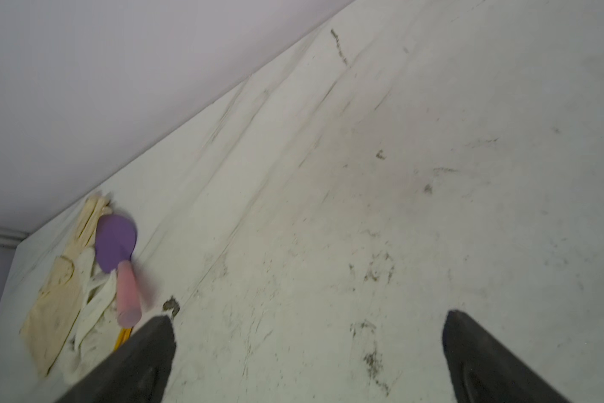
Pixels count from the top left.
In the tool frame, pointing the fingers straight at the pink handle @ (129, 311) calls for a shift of 204 millimetres left and 211 millimetres down.
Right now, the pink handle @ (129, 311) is 339 millimetres from the gripper tips.
